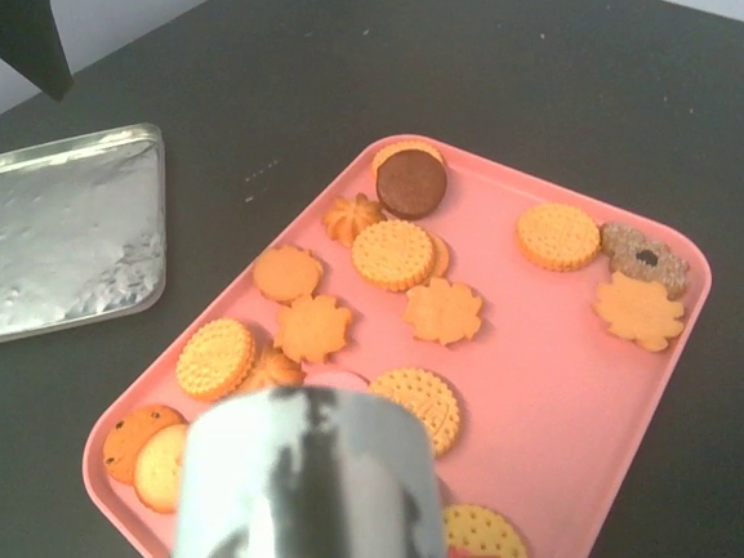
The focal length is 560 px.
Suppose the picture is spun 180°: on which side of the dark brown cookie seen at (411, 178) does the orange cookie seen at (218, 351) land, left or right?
Right.
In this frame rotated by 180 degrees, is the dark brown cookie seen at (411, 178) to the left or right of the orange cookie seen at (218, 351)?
Left.
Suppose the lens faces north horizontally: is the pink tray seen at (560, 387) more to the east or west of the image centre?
East.
